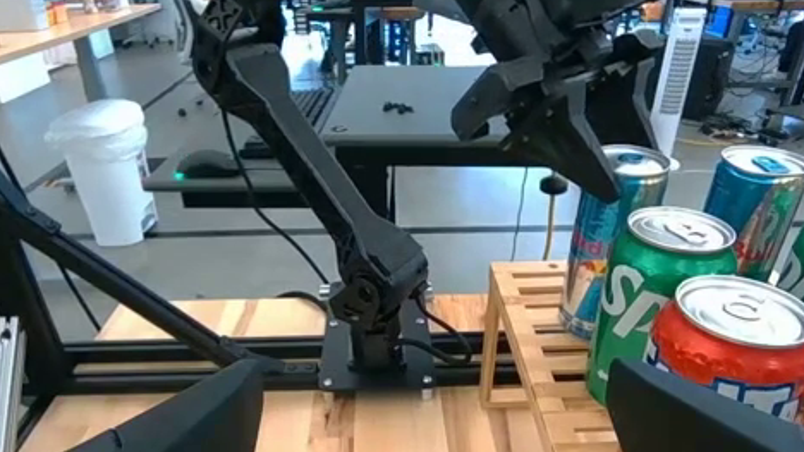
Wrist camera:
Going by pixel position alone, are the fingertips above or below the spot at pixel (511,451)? The fingertips appear above the spot at pixel (511,451) in the image.
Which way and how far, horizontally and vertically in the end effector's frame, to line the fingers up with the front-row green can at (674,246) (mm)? Shift 134 mm to the right and 25 mm down.
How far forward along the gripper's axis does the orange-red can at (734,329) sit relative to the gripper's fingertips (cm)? 10.6 cm from the fingertips.
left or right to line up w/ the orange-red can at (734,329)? Pretty sure it's right.
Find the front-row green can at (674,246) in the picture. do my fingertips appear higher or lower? In the picture, the fingertips appear lower than the front-row green can at (674,246).
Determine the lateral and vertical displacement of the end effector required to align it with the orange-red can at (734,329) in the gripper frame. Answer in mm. To line the gripper up with the orange-red can at (734,329) in its own frame, it should move 129 mm to the right and 40 mm down.
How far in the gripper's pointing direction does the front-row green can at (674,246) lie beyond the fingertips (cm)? Looks like 17.3 cm.
